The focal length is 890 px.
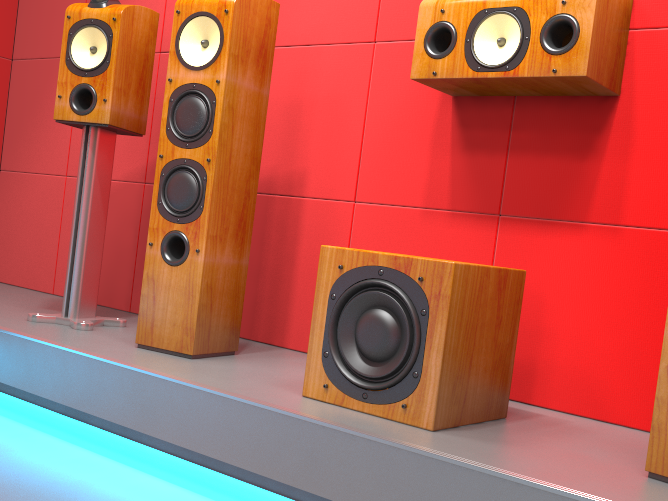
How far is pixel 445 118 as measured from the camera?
2606 mm

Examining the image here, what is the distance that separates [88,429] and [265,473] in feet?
2.71

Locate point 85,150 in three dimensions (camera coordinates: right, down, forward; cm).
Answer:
(-79, -32, 282)

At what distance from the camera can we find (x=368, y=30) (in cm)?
280

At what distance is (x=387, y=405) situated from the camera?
193cm

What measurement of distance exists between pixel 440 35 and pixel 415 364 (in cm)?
97

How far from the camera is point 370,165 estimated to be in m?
2.76

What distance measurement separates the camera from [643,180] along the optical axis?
7.38 feet

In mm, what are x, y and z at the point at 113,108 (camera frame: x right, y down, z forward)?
(-684, -440, 2747)

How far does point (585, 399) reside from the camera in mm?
2297

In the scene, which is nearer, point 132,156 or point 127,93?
point 127,93

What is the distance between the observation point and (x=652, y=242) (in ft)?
7.30

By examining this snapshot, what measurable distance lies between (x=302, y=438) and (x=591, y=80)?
1099 mm

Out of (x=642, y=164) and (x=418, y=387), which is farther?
(x=642, y=164)

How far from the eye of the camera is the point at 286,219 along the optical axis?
9.67 ft

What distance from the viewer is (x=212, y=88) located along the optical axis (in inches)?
95.7

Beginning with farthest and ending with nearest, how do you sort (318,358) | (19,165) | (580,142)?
(19,165), (580,142), (318,358)

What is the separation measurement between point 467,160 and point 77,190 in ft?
4.02

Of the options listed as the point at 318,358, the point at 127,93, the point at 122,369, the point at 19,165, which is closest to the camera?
the point at 318,358

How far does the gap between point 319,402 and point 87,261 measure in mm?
1149

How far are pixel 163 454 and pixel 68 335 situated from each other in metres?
0.50

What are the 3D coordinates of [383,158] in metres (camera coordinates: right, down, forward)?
(0.15, -0.28, 2.73)

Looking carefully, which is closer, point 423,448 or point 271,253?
point 423,448
